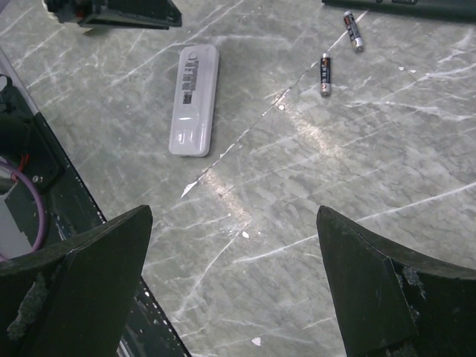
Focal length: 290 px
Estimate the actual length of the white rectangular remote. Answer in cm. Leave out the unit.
13.2

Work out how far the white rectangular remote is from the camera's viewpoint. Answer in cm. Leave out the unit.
33.0

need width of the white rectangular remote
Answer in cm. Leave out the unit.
4.7

